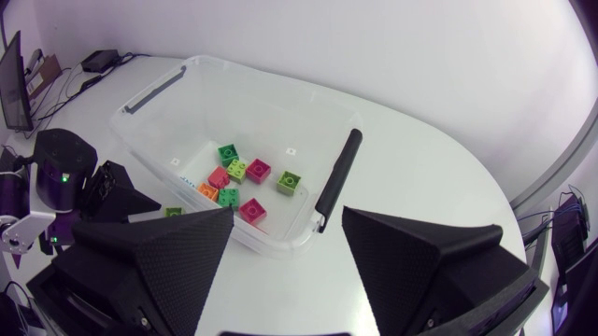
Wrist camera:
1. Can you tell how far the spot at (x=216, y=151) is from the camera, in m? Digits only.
0.403
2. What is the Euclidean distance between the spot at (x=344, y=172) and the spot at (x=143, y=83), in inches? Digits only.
26.5
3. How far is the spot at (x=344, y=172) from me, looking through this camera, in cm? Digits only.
18.6
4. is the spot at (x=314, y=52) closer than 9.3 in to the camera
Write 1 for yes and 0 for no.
0
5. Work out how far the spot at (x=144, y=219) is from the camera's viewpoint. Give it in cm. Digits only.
29.5
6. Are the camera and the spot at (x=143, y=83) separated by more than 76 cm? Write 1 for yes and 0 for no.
0
